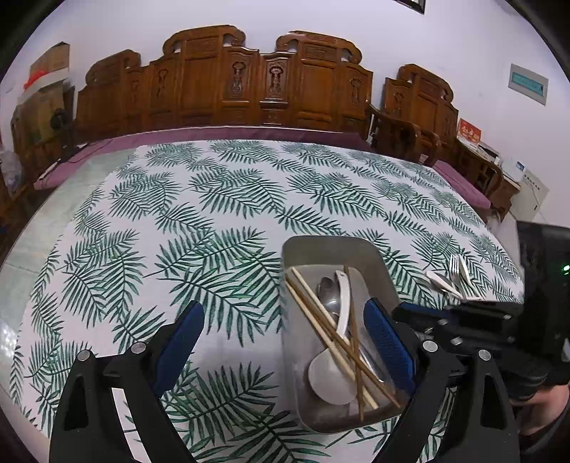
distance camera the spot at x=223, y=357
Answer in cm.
19.8 cm

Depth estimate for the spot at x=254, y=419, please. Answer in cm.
15.5 cm

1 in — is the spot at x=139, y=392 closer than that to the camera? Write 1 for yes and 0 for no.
0

